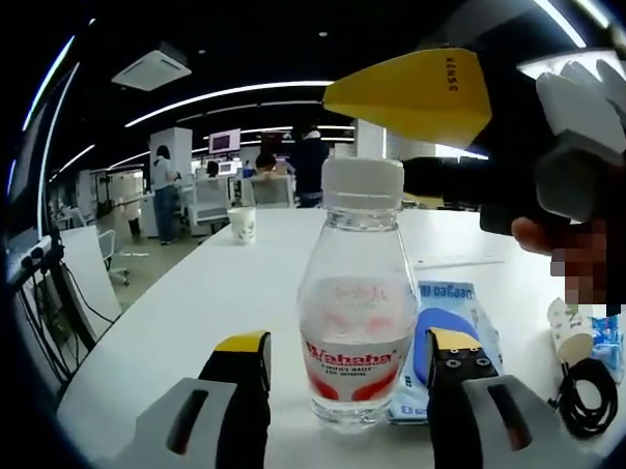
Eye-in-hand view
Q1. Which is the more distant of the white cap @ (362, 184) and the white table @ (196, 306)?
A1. the white table

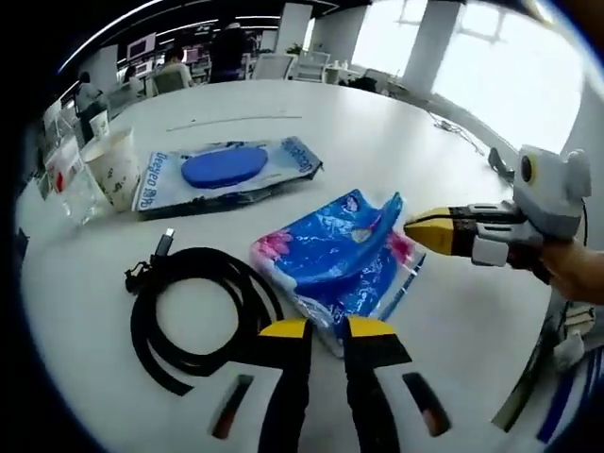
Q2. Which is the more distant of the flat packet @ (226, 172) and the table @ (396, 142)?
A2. the table

